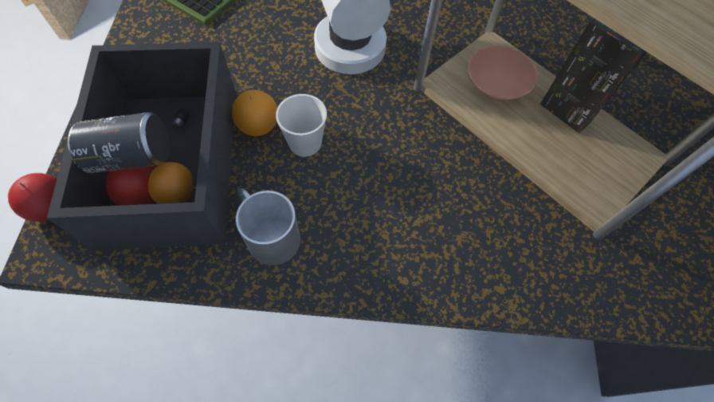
the spot at (613, 193) depth value:
29.6in
the cup located at (302, 120) depth value:
30.9in
the spot at (590, 227) depth value:
29.0in
the mug located at (268, 226) depth value:
28.4in
the can located at (119, 143) depth value:
24.0in
